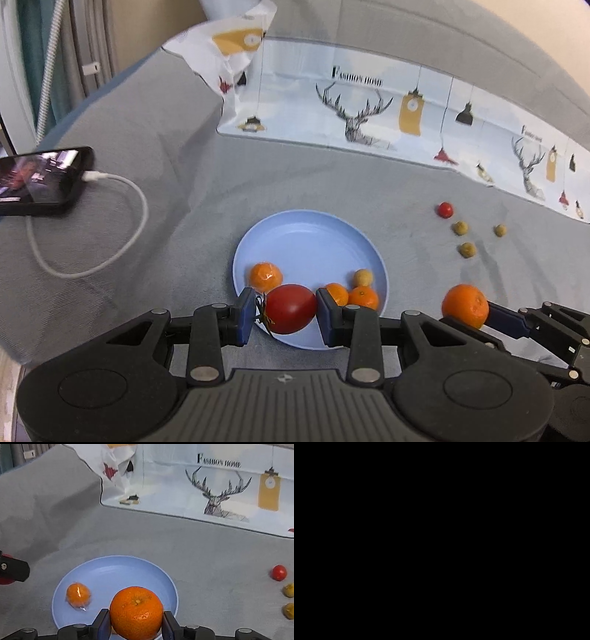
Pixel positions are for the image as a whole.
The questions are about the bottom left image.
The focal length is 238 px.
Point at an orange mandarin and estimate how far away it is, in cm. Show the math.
Position in the image: (136, 614)
Edge pixels: (109, 609), (162, 618)
Apparent span = sqrt((162 - 109)^2 + (618 - 609)^2) = 54 px
Physical span ≈ 3.1 cm
Distance = focal length * physical span / apparent span = 238 * 3.1 / 54 = 13.7 cm
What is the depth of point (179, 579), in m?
0.423
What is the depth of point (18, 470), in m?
0.444
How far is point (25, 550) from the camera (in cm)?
40.5
